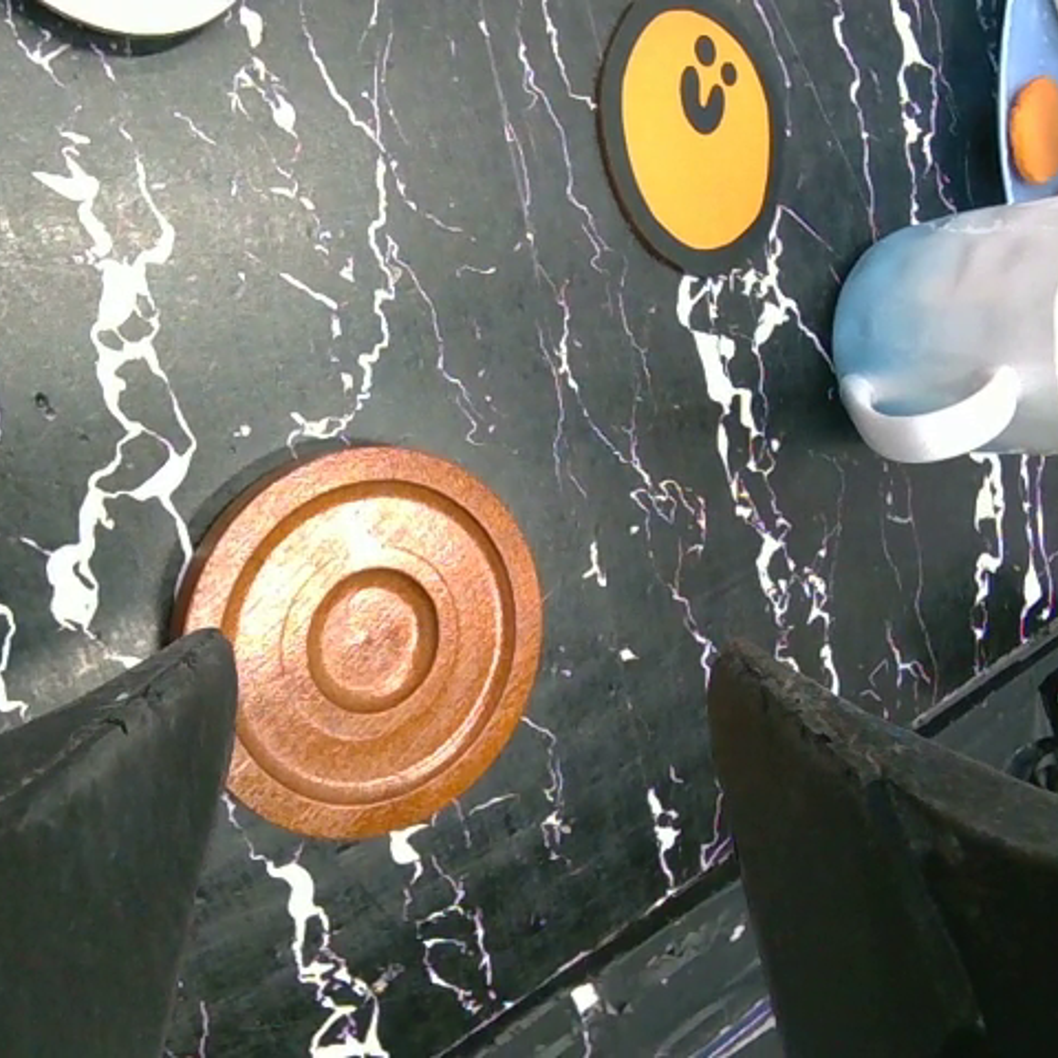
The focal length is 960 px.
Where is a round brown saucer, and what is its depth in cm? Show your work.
Position in the image: (360, 574)
Endpoints: (310, 462), (428, 815)
Apparent span = √((428 - 310)² + (815 - 462)²) = 372 px
True span ≈ 10.8 cm
Depth = focal length × true span / apparent span = 960 × 10.8 / 372 = 27.9 cm
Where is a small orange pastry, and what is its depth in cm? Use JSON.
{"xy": [1041, 115], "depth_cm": 39.8}
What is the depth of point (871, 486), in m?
0.386
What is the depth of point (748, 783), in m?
0.125
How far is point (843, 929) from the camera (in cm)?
9.3
